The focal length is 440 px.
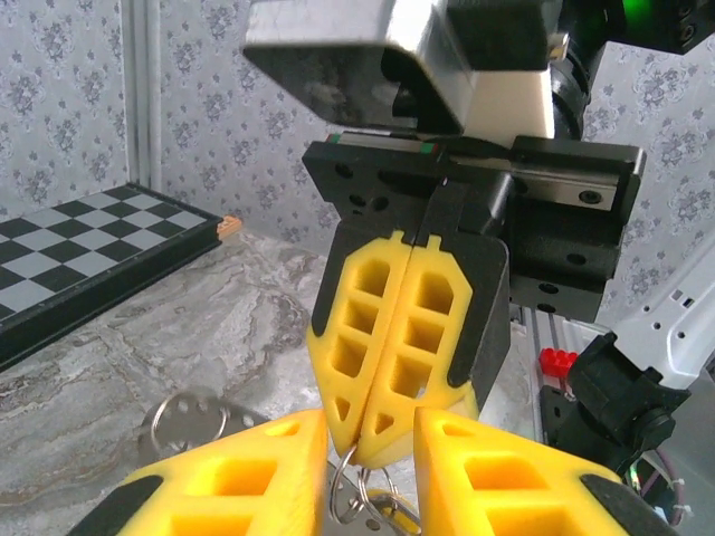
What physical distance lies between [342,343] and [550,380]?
1.718 ft

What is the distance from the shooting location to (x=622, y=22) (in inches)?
6.96

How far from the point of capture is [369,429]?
0.12 m

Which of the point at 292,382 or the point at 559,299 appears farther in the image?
the point at 292,382

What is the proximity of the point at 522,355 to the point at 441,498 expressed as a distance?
0.59 m

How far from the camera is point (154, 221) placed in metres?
0.61

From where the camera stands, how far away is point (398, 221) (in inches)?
5.09

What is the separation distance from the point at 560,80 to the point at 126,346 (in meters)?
0.47

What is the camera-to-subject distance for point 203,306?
54.6 centimetres

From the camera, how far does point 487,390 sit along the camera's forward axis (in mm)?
137

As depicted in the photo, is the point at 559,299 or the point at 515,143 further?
the point at 559,299

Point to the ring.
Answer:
(344, 475)

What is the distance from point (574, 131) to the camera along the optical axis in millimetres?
160

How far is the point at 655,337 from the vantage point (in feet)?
1.21

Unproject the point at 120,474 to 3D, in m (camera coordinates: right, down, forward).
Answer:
(-0.195, 0.165, 0.349)

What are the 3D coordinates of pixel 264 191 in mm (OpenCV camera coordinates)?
(-178, -140, 792)

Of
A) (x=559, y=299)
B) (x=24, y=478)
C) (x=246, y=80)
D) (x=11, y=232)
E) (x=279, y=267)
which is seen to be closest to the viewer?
(x=559, y=299)

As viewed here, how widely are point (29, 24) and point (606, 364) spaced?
30.73 inches
